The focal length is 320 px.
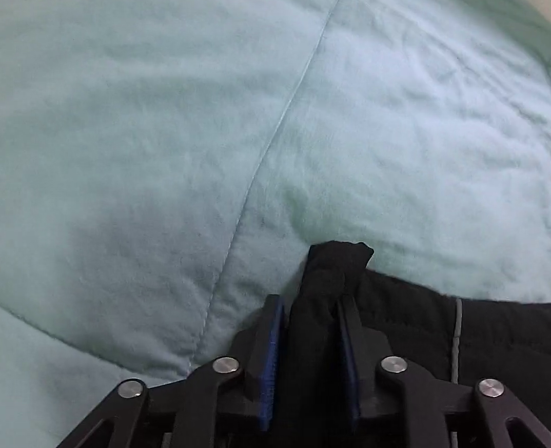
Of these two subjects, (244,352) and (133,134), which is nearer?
(244,352)

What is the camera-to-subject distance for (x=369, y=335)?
90mm

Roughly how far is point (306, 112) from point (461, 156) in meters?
0.12

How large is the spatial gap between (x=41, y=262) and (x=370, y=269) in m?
0.14

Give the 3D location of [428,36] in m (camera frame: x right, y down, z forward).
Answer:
(0.154, -0.197, 0.260)

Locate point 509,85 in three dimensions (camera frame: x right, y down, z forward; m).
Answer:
(0.283, -0.174, 0.286)

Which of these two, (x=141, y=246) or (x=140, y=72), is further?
(x=140, y=72)

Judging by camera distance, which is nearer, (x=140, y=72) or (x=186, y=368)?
(x=186, y=368)

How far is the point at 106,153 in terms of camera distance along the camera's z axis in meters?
0.13

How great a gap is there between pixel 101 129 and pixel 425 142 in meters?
0.19

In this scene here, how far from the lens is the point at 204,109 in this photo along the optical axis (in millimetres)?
149

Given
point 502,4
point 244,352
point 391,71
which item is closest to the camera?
point 244,352

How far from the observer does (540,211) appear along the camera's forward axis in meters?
0.20

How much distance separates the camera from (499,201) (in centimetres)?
18.9

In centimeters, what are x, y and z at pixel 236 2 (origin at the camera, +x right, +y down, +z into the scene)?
(-3.4, -16.4, 19.4)

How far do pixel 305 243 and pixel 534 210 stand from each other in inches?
8.53

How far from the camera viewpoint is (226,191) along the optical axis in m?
0.14

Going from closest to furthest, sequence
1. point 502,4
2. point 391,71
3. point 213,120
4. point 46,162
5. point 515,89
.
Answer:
point 46,162, point 213,120, point 391,71, point 515,89, point 502,4

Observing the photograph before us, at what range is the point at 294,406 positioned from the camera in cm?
9.3

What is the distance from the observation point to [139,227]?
0.12 m

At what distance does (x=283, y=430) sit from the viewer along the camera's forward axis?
0.09 m
